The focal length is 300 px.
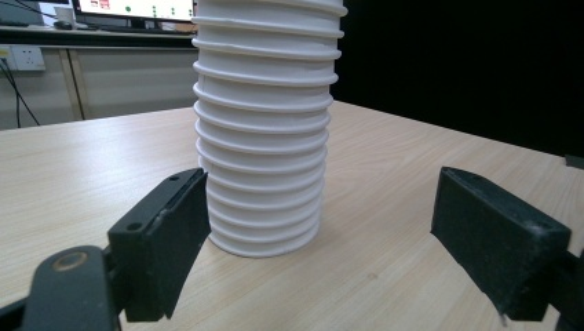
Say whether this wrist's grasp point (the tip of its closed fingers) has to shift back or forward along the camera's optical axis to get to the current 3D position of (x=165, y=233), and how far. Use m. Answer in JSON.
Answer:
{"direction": "back", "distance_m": 0.040}

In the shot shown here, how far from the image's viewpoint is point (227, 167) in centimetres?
17.0

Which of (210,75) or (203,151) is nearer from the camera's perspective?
(210,75)

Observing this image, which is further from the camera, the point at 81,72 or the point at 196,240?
the point at 81,72

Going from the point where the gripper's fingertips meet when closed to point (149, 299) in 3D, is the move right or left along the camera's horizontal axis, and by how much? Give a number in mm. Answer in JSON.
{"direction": "left", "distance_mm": 43}

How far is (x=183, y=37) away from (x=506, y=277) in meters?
1.707

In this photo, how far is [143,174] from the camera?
0.950ft

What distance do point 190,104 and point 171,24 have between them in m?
0.485

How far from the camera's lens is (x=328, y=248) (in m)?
0.206

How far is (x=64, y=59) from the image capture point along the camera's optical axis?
1223 millimetres

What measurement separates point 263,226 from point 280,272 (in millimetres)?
30

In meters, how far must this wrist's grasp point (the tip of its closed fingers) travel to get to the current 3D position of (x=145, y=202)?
0.060

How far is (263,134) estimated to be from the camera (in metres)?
0.162

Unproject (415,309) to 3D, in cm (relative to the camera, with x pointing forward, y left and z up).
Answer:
(16.4, -6.8, -7.9)

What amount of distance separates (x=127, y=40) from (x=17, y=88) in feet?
1.510

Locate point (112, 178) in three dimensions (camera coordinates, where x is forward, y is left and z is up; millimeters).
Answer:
(278, 168, -12)

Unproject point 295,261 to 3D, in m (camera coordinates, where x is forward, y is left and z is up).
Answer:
(0.193, -0.002, -0.062)

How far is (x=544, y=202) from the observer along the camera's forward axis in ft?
0.950

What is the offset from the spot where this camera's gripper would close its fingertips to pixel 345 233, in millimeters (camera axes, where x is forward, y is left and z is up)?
(110, -30, -43)

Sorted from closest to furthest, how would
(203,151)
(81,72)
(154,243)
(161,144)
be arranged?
(154,243), (203,151), (161,144), (81,72)

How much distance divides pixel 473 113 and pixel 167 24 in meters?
1.681

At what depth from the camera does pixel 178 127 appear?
42.8 cm

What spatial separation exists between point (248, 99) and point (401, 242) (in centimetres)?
15.0

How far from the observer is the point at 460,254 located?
0.085 meters

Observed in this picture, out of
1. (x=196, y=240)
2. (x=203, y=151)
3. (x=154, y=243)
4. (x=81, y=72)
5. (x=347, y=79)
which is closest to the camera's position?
(x=154, y=243)

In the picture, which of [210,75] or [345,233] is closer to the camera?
[210,75]

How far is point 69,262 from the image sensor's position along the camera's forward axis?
61 mm
